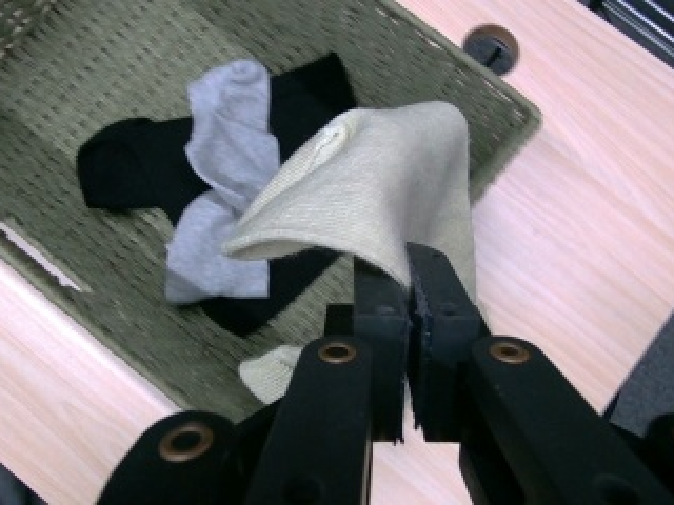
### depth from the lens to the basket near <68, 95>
39 cm

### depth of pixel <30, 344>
38 cm

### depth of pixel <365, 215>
10 cm

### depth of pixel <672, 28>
105 cm

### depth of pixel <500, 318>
37 cm

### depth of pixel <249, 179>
35 cm

